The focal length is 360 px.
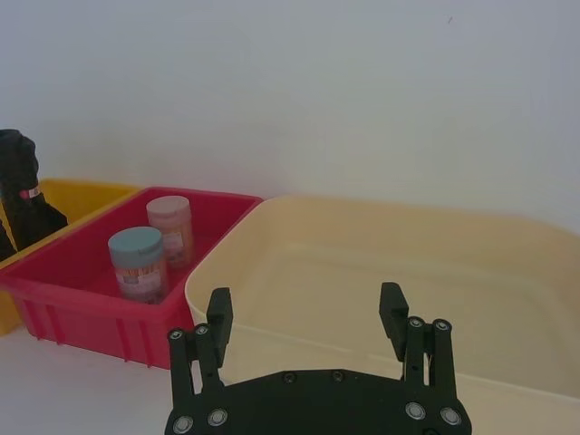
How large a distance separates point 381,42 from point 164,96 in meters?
0.28

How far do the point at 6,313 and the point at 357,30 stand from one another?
45.1cm

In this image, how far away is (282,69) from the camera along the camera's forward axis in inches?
16.27

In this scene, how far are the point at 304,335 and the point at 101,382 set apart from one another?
0.18 meters

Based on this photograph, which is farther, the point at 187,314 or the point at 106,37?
the point at 106,37

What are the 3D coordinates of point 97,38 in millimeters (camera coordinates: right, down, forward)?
(-254, -234, 461)

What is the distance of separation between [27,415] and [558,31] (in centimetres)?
55.7

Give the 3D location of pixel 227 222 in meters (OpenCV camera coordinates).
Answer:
(-0.089, 0.007, 0.490)

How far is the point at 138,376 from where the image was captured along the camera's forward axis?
296 mm

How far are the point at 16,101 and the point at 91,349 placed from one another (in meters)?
0.44

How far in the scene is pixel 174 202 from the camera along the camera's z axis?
16.88 inches

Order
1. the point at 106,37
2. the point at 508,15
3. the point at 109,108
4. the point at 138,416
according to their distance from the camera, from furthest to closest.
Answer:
the point at 109,108, the point at 106,37, the point at 508,15, the point at 138,416

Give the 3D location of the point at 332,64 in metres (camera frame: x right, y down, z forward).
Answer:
(0.045, -0.171, 0.396)

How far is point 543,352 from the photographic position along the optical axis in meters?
0.32

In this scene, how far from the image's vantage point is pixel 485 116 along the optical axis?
0.37 m

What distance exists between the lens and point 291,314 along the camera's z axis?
376 mm

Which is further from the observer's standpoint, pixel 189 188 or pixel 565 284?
pixel 189 188

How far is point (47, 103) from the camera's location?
52.4cm

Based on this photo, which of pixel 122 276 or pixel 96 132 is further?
pixel 96 132

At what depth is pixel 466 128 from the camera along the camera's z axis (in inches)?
15.07

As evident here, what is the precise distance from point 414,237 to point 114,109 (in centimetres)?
44.1

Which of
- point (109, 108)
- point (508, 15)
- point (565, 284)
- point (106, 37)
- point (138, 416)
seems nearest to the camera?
point (138, 416)

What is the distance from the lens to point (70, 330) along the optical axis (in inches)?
12.47
